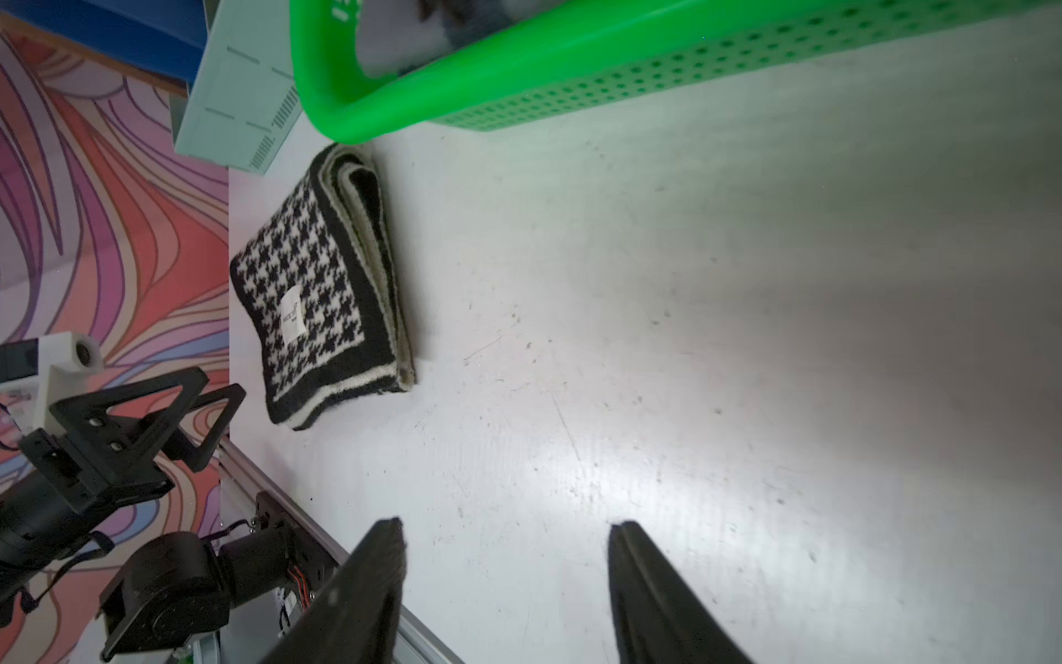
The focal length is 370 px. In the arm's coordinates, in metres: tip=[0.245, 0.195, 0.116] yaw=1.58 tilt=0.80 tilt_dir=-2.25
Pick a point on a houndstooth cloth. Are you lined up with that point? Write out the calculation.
Houndstooth cloth: at (311, 273)
Spot straight below the gripper: (656, 448)
Gap right in the image ≈ -0.264 m
Gap up in the image ≈ 0.096 m
Image right, in the arm's axes = (cos(yaw), sin(yaw)) = (cos(1.58), sin(1.58)) = (-0.009, 1.000)
Image up, in the arm's axes = (-sin(yaw), cos(yaw)) = (-1.000, -0.009)
Move = gap right × image right + gap up × image up = -0.264 × (-0.009, 1.000) + 0.096 × (-1.000, -0.009) = (-0.094, -0.265) m
Goal = tip + move = (0.245, 0.195) + (-0.094, -0.265) = (0.151, -0.070) m
Length of the move = √((-0.094)² + (-0.265)²) = 0.281 m
Lined up (within 0.02 m)? 0.281 ≥ 0.02, so no
